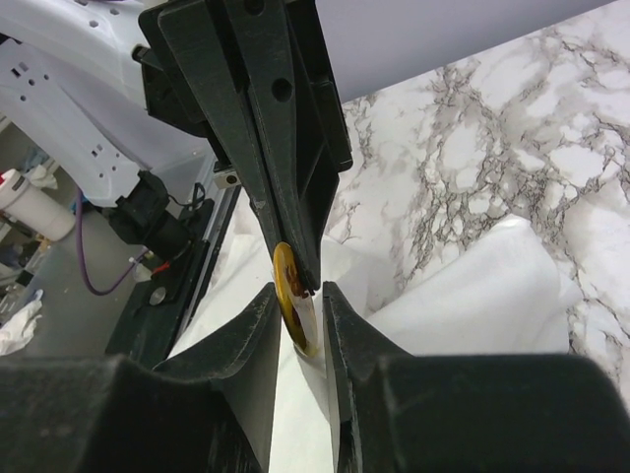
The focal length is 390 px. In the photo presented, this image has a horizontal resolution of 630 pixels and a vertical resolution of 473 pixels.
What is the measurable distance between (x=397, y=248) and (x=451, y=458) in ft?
1.300

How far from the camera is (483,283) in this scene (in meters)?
0.228

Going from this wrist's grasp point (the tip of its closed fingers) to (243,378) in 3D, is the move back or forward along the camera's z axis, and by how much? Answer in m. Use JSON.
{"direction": "back", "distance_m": 0.068}

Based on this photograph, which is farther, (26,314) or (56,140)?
(26,314)

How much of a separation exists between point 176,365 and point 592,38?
0.600m

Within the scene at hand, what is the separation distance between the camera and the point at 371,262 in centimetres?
42.3

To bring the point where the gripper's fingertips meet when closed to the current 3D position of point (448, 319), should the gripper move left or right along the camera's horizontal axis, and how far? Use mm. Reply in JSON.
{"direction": "right", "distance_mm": 81}

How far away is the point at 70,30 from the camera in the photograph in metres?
0.277

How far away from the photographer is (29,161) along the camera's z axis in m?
2.184

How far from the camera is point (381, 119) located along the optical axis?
577 millimetres

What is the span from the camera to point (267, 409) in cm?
11.5

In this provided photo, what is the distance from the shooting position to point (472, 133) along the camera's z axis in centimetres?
46.9

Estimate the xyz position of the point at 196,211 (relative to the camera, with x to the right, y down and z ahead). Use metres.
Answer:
(-0.206, -0.046, 0.657)

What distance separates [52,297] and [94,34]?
63.3cm

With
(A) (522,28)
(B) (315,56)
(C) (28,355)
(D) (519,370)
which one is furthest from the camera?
(C) (28,355)

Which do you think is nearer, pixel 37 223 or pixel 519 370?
pixel 519 370

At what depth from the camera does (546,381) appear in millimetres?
32

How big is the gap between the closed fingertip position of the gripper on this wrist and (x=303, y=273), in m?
0.008

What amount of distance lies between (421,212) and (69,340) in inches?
22.85

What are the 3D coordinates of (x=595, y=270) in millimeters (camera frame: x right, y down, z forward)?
(224, 26, 309)

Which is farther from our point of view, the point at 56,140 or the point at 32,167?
the point at 32,167

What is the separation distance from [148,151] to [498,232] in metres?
0.803

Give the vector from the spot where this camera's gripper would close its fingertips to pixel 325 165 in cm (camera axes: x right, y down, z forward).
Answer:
(1.0, -5.7, 4.7)

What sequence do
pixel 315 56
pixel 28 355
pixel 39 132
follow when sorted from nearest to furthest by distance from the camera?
pixel 315 56 < pixel 39 132 < pixel 28 355

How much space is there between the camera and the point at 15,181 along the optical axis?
79.8cm

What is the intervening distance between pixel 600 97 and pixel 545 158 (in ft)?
0.319

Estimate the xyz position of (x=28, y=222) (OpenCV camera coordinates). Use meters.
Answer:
(-0.633, -0.036, 0.835)
